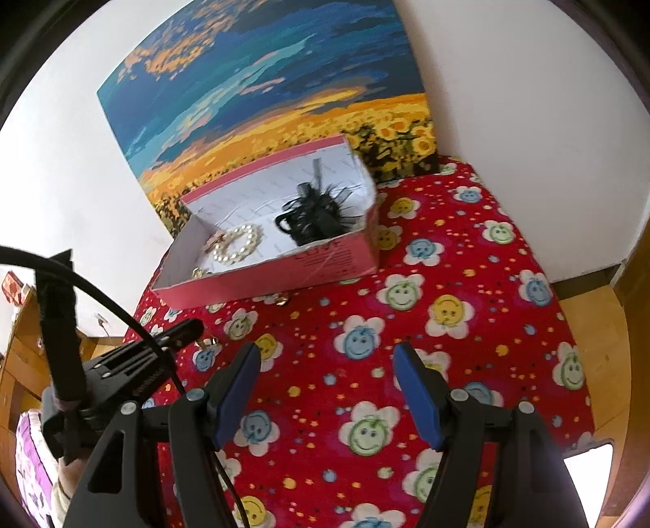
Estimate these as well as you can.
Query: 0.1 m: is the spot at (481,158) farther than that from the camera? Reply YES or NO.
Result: YES
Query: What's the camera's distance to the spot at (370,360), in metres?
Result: 0.18 m
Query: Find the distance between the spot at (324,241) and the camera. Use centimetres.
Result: 20 cm
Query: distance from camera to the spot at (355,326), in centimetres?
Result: 20 cm
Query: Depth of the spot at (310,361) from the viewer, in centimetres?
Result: 20 cm
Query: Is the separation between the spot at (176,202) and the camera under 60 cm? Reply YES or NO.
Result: YES
